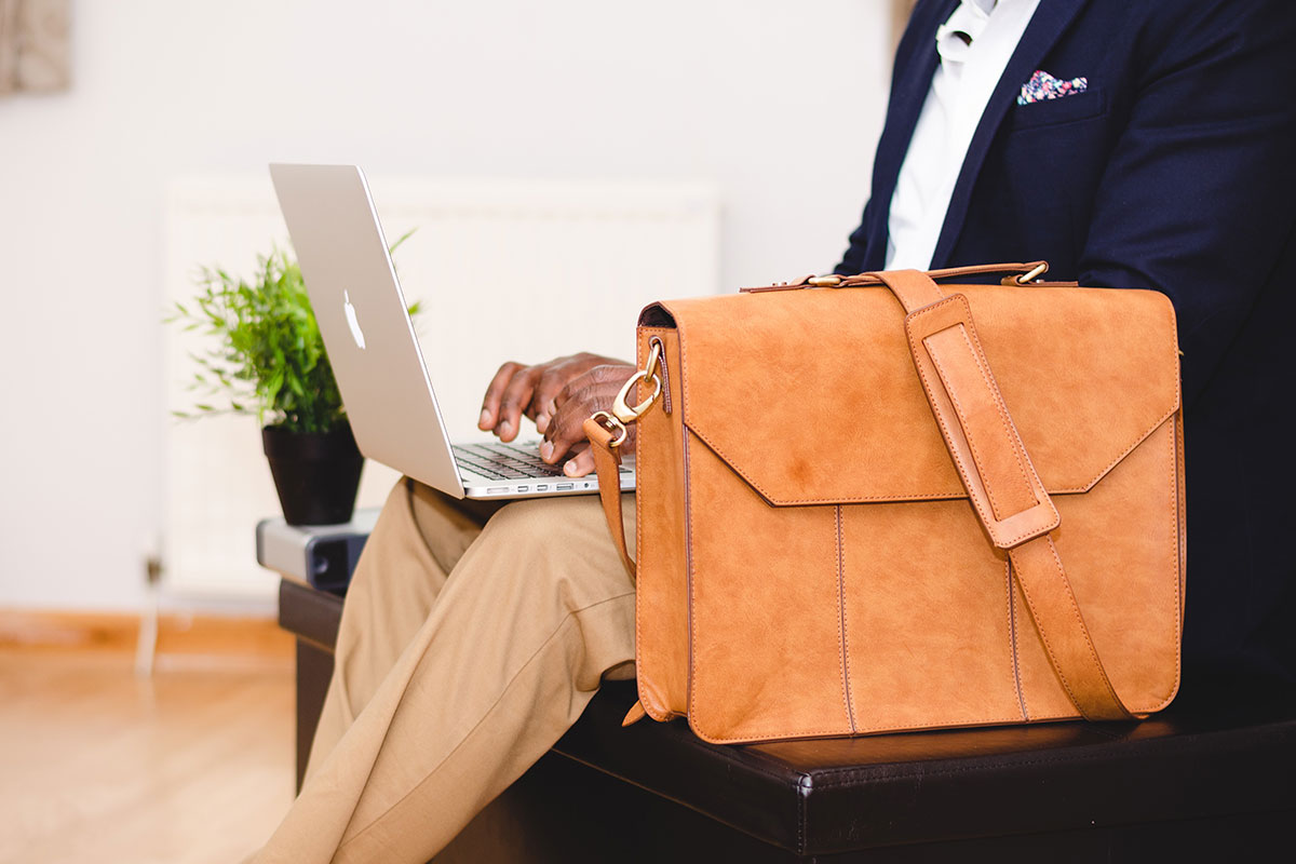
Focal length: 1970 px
Input: For this image, determine the depth of the laptop keyboard. Give it in m. Number only.
Output: 1.62
Input: Distance of the silver laptop from the lens? Give it in m. Number only.
Output: 1.51
Input: Is it the leather messenger bag at <902, 505> or the white radiator that's farther from the camera?
Output: white radiator
Input: Less than 0.9 m from the camera: is that where the gold buckle on bag at <623, 400> is? Yes or no?
Output: no
Input: Tell me the distance from the viewpoint to the black plant pot. Give it in m. Number only.
Output: 2.05
